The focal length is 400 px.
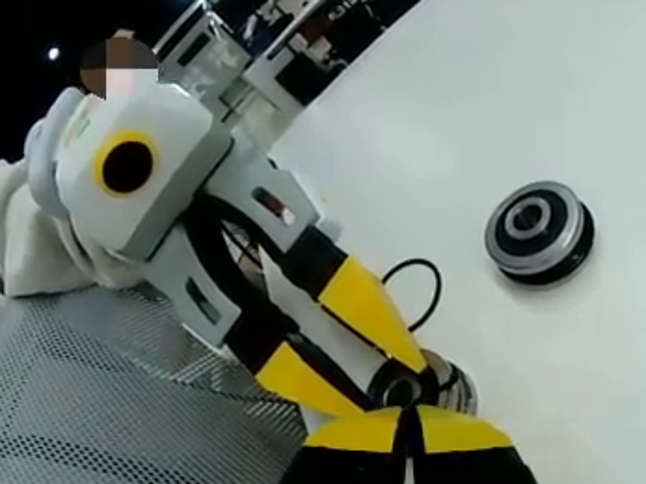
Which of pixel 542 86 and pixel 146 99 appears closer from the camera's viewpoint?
pixel 146 99

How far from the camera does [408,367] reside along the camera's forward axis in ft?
0.468

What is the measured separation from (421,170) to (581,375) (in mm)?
174

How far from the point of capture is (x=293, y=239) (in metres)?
0.161

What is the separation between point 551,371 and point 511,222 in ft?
0.199

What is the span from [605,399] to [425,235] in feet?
0.434

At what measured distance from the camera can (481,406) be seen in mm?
128

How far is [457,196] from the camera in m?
0.208

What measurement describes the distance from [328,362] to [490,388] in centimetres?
6.5

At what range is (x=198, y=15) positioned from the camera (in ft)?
14.594

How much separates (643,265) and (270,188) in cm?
15.2

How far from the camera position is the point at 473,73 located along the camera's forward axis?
275 millimetres

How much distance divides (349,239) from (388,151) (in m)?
0.082

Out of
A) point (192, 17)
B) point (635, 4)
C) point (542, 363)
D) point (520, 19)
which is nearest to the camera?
point (542, 363)

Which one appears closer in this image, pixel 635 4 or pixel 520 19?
pixel 635 4

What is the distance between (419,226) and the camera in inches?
8.59

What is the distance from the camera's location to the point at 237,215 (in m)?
0.177

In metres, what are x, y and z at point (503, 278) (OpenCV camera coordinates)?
(0.075, 0.016, 0.154)

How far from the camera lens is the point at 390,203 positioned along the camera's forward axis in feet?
0.837

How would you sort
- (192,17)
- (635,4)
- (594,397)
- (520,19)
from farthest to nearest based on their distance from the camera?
(192,17)
(520,19)
(635,4)
(594,397)

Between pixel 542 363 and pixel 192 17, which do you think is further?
pixel 192 17

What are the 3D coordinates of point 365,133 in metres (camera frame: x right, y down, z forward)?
(0.038, -0.102, 0.358)

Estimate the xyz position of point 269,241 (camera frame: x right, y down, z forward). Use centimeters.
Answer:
(-2.3, 0.0, 16.7)
